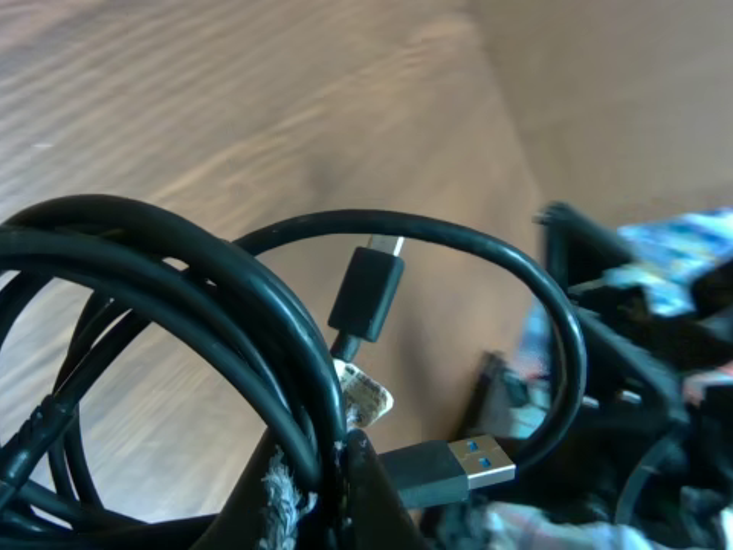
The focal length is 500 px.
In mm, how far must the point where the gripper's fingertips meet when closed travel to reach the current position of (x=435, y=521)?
433

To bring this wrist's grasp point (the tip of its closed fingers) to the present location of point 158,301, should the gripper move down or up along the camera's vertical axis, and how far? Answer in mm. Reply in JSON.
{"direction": "up", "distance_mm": 29}

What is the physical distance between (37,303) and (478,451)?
0.23 meters

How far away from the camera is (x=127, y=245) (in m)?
0.09

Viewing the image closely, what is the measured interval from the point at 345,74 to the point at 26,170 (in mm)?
325

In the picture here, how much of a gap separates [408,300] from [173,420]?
0.28m

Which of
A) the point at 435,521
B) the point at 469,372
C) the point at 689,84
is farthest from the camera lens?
the point at 689,84

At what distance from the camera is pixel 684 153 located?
81.4cm

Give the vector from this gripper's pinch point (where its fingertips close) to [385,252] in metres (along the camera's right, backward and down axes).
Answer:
(0.014, -0.033, -0.040)

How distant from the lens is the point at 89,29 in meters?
0.29

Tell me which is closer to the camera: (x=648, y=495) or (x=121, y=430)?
(x=121, y=430)

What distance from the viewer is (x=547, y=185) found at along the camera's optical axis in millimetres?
916

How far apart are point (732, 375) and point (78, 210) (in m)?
0.39

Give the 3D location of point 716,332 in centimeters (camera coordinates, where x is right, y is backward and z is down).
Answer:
(20.4, -30.5, 3.3)

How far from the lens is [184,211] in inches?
12.55

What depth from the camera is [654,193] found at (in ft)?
2.83

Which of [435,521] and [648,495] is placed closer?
[648,495]

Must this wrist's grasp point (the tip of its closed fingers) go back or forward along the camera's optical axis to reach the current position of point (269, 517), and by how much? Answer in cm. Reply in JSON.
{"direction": "back", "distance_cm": 3.4}

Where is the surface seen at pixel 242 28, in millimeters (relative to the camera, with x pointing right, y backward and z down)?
(-100, -388, -197)

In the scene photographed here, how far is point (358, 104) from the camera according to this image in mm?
498

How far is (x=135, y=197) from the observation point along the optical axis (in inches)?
11.53

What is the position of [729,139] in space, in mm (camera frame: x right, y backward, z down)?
(539, -781, -202)

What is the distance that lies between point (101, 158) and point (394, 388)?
31.6 centimetres

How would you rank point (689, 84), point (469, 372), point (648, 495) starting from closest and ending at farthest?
point (648, 495), point (469, 372), point (689, 84)

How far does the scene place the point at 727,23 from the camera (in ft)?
2.33

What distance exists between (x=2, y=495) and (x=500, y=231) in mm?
694
